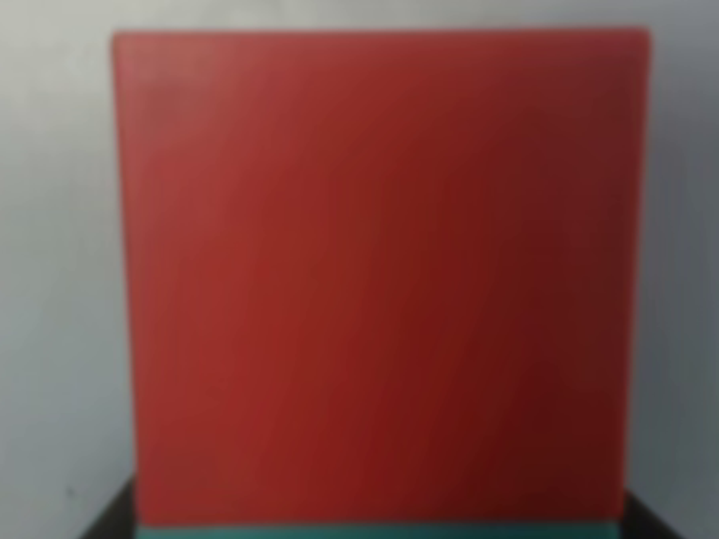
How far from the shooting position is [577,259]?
9.0cm

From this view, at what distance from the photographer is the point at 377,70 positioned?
85 mm

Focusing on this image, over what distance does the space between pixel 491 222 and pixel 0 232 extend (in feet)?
0.264

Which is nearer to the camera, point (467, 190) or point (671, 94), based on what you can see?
point (467, 190)

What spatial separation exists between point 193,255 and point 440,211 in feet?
0.076

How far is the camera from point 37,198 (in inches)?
5.39

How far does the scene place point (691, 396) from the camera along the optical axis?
0.473 ft

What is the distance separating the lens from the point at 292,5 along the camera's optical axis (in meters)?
0.134

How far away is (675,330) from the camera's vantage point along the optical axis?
0.142 m

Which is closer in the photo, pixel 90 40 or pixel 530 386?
pixel 530 386

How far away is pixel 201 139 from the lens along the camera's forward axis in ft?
0.281

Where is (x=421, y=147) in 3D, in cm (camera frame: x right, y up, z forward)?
(0.6, 1.1, 8.7)

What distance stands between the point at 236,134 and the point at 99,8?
0.059m

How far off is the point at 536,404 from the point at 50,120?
0.082 metres

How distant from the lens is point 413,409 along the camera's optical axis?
92 mm

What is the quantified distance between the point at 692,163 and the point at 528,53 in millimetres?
61

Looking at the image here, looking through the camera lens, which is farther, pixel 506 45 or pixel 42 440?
pixel 42 440

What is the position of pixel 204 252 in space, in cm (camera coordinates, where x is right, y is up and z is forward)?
(-1.4, 0.2, 8.8)

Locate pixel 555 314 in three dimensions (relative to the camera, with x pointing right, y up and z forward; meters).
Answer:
(0.018, -0.004, 0.091)

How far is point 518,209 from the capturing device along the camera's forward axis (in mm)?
88
